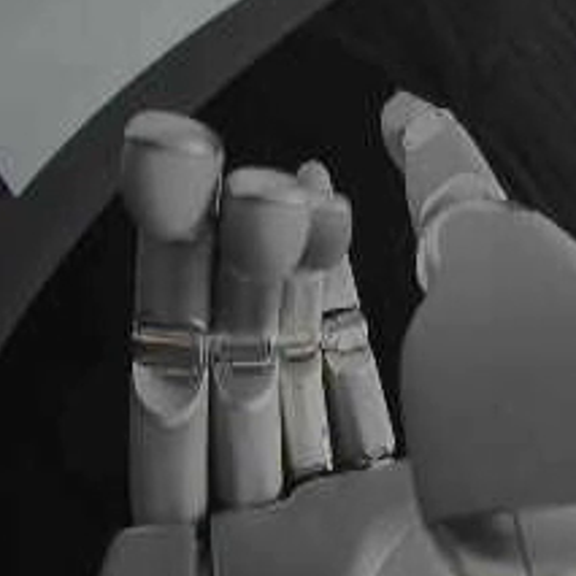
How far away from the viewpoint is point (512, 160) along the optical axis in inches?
42.32

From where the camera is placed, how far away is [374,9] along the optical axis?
941 millimetres

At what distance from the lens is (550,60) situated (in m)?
1.260

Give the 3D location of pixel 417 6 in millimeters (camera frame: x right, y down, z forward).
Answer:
(389, -746, 1004)

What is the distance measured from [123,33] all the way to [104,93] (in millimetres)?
30

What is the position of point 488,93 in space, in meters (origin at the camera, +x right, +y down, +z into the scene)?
(0.681, -0.556, 1.073)

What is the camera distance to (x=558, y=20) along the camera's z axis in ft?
4.446

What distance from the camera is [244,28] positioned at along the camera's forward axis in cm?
27.5

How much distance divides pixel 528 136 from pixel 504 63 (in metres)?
0.256

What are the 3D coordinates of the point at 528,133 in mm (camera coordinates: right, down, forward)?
(898, -476, 1130)

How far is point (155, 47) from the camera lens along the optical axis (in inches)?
7.40

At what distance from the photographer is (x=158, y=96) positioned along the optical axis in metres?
0.238

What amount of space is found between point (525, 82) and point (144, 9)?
1.539m

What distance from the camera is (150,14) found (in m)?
0.164

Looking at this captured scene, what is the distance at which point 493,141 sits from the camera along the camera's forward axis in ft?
3.447

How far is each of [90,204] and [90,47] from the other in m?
0.121
